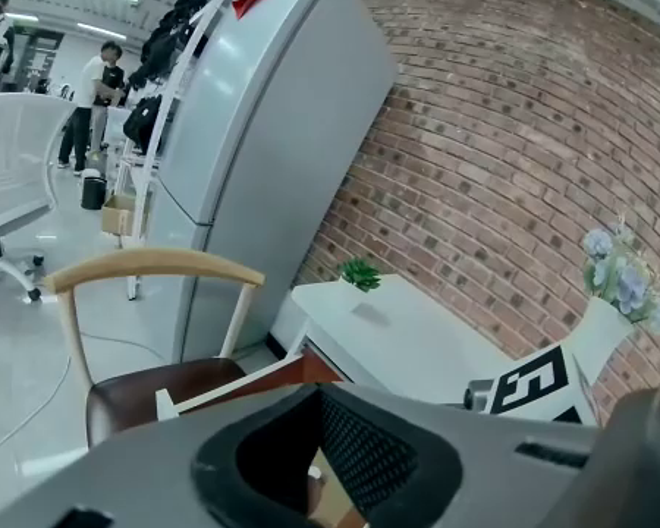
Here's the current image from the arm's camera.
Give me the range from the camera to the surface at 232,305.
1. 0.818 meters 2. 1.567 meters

1. 0.818 meters

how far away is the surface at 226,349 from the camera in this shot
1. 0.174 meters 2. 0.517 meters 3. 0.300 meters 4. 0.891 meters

2. 0.517 meters

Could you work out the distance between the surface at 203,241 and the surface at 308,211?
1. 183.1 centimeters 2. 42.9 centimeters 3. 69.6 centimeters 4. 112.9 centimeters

2. 42.9 centimeters

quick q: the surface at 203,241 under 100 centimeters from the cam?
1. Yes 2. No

1. Yes

